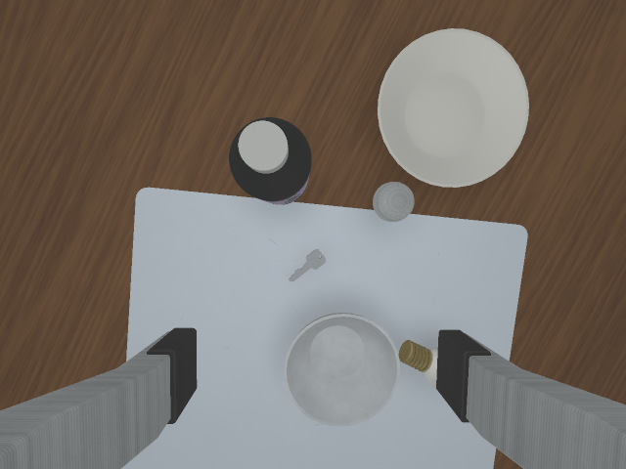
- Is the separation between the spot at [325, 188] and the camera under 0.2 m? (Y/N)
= N
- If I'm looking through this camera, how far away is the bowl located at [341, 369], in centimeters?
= 33.9
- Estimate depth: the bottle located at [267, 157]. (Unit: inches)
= 7.0
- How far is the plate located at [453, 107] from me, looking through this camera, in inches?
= 12.7
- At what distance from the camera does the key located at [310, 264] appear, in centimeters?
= 32.9
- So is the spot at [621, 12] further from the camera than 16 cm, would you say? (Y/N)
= Y
